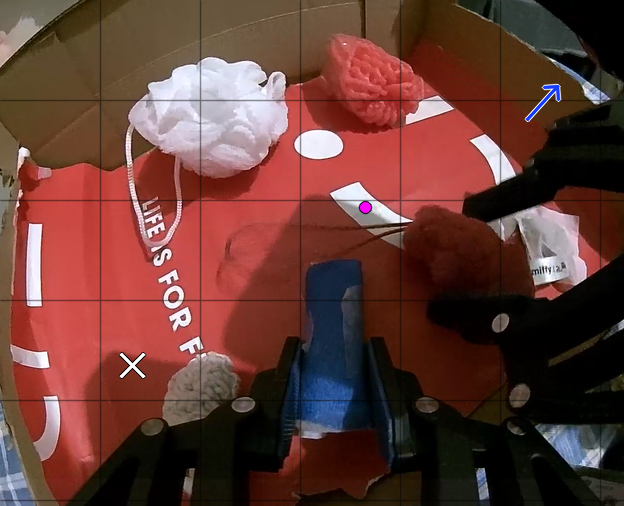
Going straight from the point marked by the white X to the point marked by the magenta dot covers 0.15 m.
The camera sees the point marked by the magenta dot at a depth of 0.17 m.
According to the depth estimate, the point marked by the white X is 0.13 m from the camera.
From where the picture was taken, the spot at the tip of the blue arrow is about 0.13 m away.
